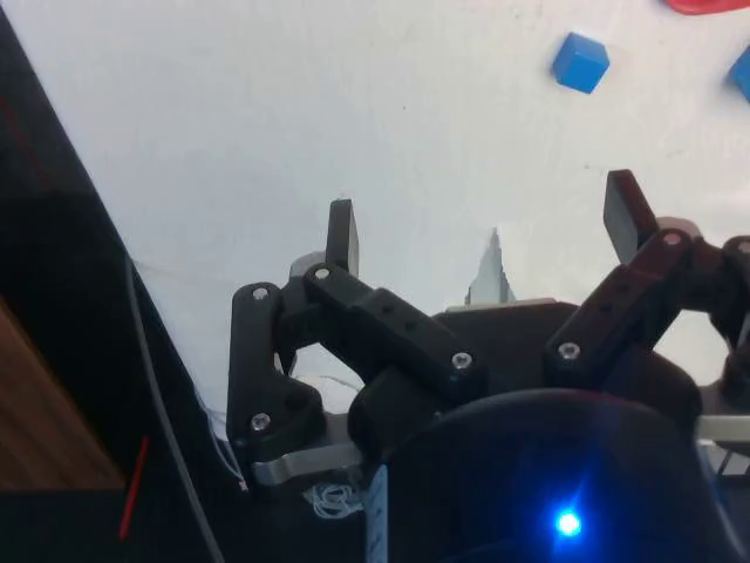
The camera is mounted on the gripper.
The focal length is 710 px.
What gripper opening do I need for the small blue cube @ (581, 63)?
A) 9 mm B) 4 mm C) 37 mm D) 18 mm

C

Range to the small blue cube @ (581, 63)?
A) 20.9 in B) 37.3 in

A

